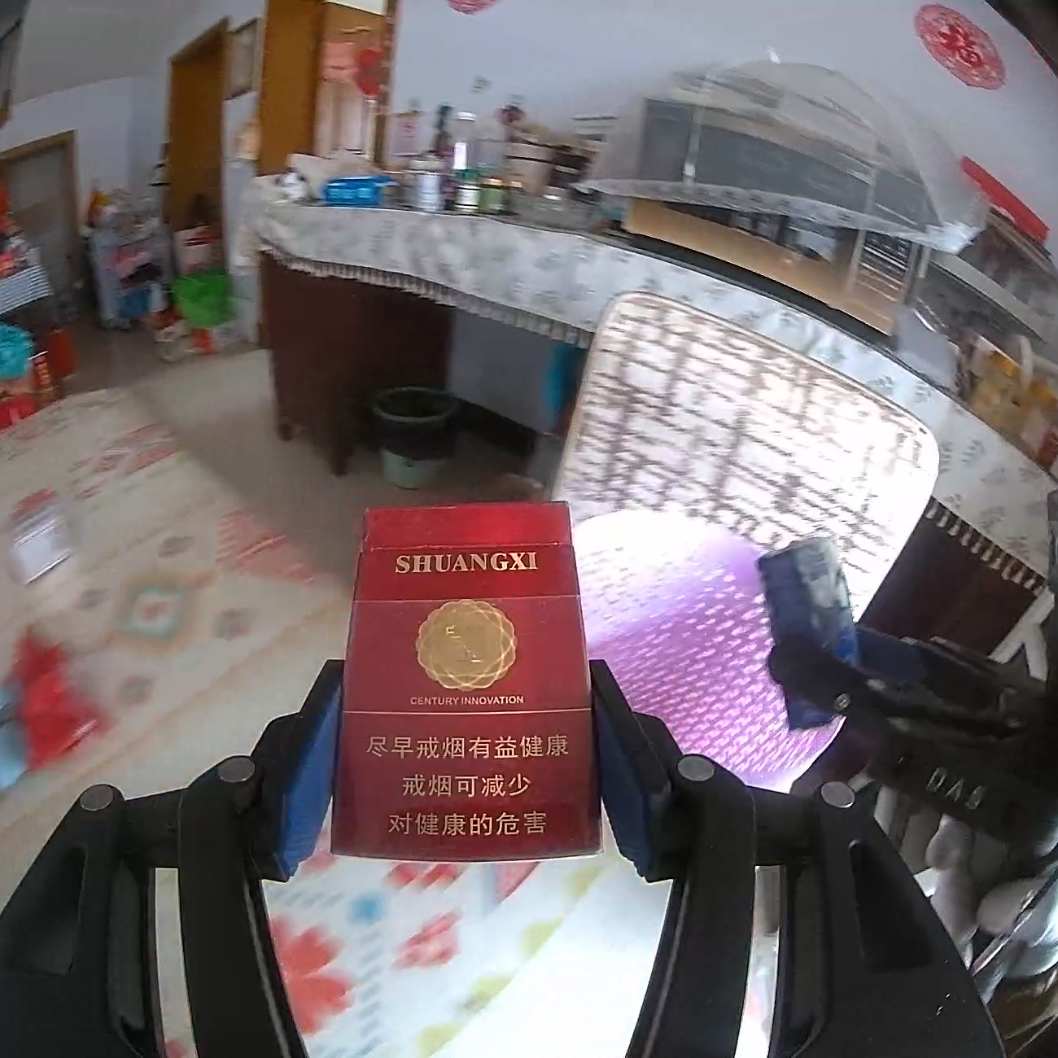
the red cigarette pack at pixel (468, 699) physical width - 2.2 inches.
depth to the red cigarette pack at pixel (468, 699) - 4.1 inches.
